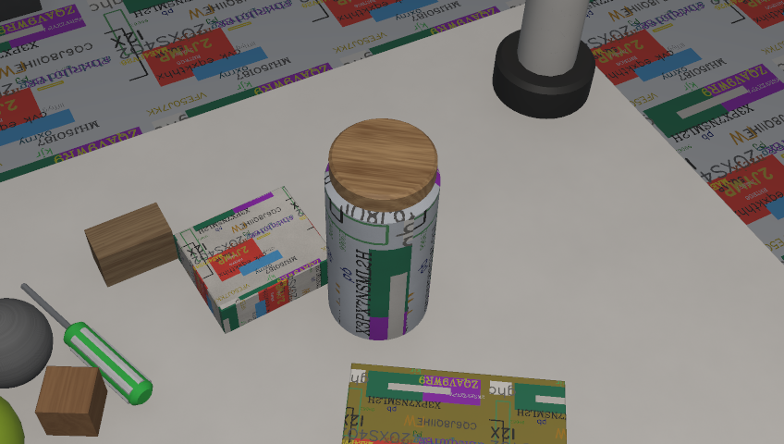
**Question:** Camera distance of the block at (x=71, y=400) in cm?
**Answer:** 61.1 centimetres

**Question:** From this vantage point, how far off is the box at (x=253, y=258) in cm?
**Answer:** 68.5 centimetres

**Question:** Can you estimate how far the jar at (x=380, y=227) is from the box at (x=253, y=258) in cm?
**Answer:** 13.9 centimetres

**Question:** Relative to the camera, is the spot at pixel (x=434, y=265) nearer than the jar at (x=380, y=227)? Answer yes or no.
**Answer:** no

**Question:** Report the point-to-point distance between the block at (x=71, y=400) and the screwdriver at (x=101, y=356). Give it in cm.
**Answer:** 4.2 centimetres

